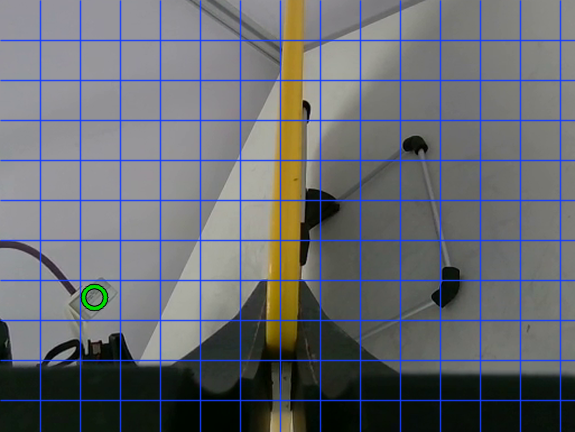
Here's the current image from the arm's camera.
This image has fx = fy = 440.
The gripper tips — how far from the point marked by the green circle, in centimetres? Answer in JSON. {"answer_cm": 33.6}
